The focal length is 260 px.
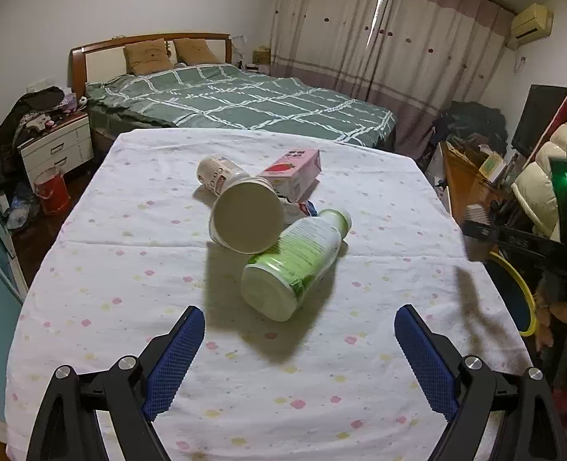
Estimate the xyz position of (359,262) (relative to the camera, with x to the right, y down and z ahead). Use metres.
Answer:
(0.086, 0.036, 0.280)

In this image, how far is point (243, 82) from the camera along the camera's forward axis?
1.879 meters

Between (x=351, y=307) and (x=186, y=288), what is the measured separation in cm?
15.6

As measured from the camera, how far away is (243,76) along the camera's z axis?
2.115m

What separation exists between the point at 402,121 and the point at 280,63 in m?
1.734

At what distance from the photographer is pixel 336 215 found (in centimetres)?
27.3

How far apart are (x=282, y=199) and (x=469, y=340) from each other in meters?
0.275

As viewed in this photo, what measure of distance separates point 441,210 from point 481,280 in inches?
6.53

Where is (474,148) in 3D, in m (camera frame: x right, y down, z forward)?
(1.510, -0.681, 1.542)

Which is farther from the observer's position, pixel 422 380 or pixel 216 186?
pixel 216 186

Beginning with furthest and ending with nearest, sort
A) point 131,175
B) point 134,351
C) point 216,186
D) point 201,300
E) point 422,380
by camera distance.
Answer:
1. point 131,175
2. point 216,186
3. point 201,300
4. point 134,351
5. point 422,380

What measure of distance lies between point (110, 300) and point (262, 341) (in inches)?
5.74

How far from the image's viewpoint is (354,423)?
146mm

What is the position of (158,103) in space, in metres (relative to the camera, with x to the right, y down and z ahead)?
(-0.716, -0.727, 1.203)

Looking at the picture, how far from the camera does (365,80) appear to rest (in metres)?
2.556

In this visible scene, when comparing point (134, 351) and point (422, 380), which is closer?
point (422, 380)

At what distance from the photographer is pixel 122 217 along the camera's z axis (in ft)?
0.887

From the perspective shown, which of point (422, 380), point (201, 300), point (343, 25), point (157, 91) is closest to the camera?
point (422, 380)

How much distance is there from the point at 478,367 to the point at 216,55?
321.4cm

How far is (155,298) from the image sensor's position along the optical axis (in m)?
0.202

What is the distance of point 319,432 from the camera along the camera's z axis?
5.50 inches

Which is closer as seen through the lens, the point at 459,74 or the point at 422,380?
the point at 422,380

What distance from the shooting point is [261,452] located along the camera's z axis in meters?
0.124
